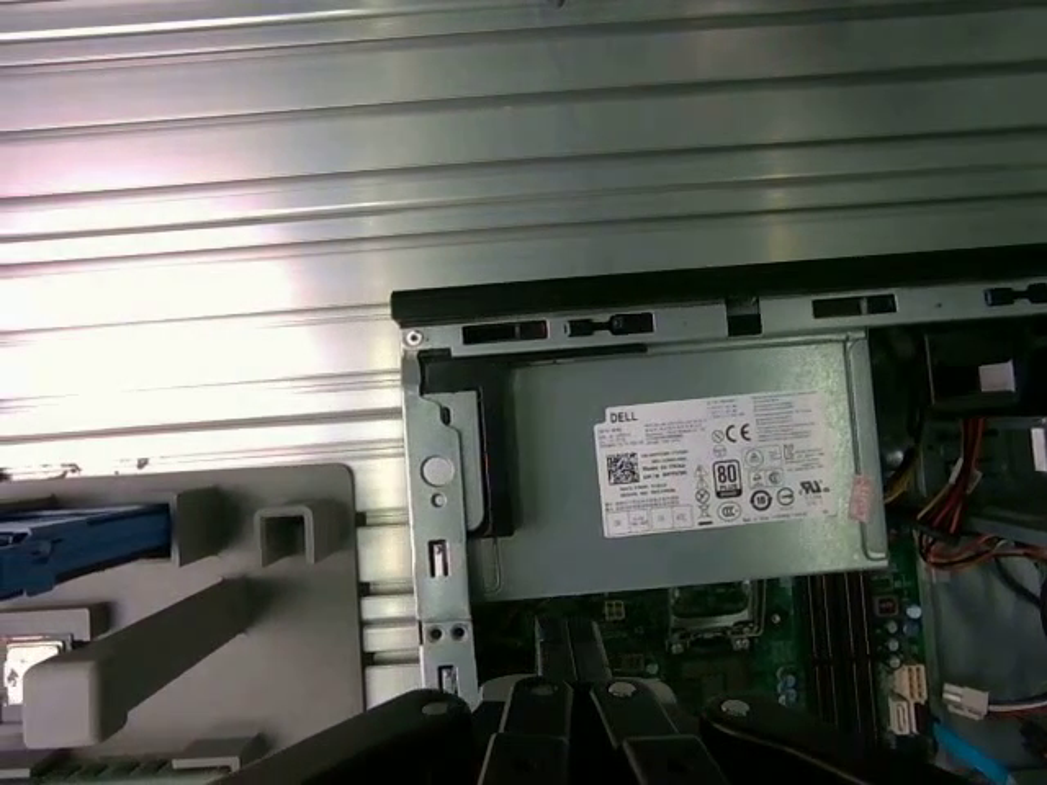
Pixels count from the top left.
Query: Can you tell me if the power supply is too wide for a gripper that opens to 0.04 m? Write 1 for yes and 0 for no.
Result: 1
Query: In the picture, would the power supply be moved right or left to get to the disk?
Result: left
